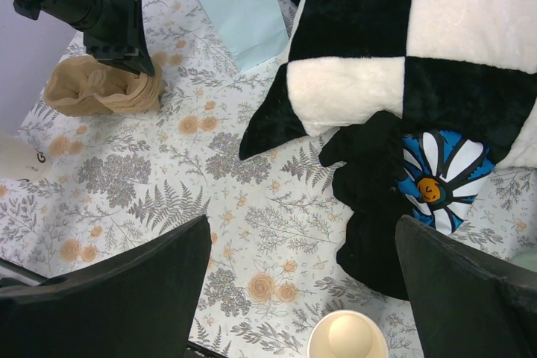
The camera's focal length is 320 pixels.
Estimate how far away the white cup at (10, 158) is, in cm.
54.9
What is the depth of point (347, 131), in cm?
48.3
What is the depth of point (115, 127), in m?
0.631
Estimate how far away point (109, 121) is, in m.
0.637
